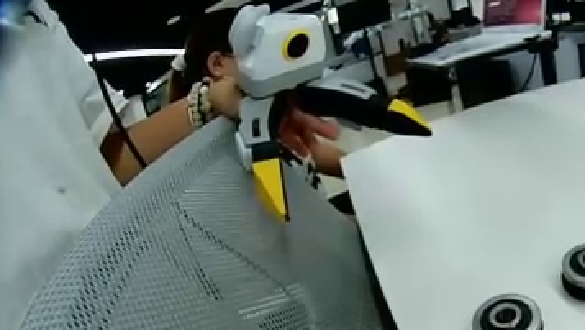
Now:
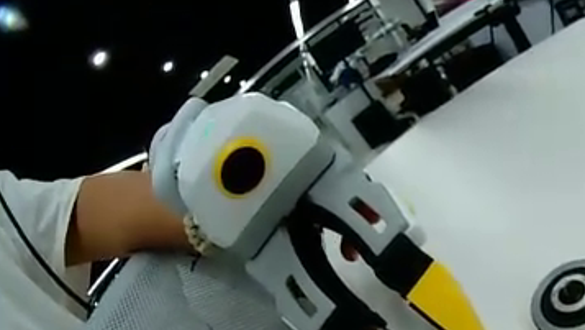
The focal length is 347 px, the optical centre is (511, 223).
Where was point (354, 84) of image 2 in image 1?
[364, 55]
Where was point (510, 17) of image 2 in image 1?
[548, 50]
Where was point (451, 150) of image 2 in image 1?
[483, 146]
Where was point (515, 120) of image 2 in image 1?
[542, 140]
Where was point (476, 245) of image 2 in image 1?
[507, 219]
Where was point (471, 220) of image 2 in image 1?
[503, 202]
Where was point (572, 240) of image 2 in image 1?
[584, 232]
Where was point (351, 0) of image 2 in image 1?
out of view
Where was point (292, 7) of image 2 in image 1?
out of view
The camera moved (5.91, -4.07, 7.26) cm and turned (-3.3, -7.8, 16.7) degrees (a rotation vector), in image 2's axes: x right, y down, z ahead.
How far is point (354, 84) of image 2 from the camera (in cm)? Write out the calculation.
In image 1: (364, 55)
Lens distortion: too large to triangulate
Depth ≈ 304.9 cm
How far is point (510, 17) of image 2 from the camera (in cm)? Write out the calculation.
In image 1: (548, 50)
Lens distortion: too large to triangulate
Depth ≈ 66.1 cm
